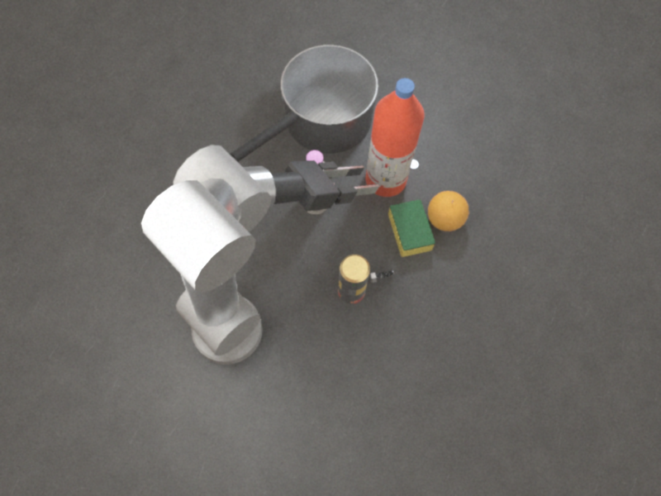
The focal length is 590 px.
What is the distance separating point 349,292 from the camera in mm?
1080

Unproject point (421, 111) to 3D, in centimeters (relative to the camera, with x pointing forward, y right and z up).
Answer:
(103.2, 16.0, 24.0)

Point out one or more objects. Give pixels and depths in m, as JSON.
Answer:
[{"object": "can", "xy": [353, 279], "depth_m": 1.027}, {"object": "sponge", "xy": [411, 228], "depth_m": 1.172}]

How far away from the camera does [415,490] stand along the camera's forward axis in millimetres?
1021

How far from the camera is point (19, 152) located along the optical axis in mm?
1269

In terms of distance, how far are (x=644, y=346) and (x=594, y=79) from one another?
628mm

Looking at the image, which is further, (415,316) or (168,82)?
(168,82)

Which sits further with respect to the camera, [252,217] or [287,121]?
[287,121]

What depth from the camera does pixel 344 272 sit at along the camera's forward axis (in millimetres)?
1032

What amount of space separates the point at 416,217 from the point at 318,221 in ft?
0.661

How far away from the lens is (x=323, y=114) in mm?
1313

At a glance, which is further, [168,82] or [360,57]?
[168,82]

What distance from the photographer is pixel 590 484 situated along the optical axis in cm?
102.9

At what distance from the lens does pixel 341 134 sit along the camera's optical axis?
1213mm

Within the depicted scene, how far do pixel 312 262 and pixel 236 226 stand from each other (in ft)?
1.520

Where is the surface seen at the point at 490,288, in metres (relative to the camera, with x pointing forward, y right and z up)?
(1.166, 0.317, -0.079)

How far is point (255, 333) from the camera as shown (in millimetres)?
1088

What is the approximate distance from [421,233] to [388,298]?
0.473 feet
